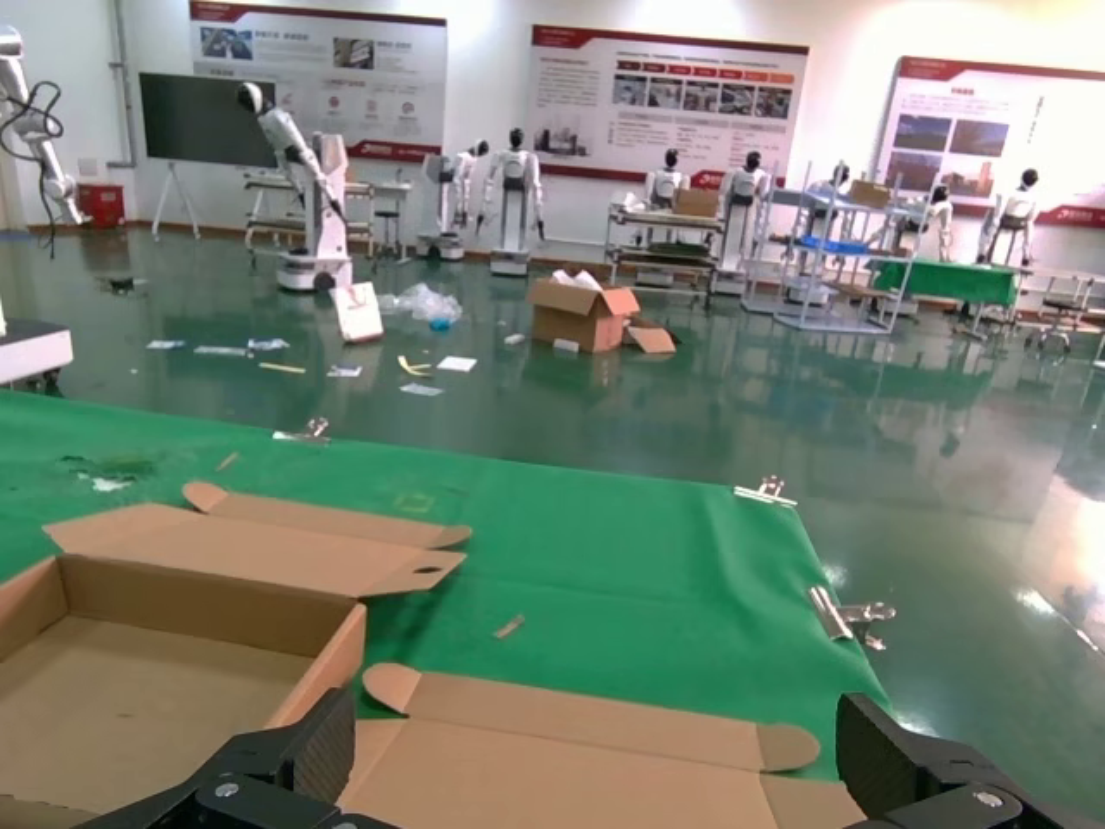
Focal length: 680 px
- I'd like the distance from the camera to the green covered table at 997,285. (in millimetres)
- Approximately 5004 millimetres.
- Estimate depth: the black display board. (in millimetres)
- Approximately 6196 millimetres.
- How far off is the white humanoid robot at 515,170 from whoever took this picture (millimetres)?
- Approximately 6136 millimetres.
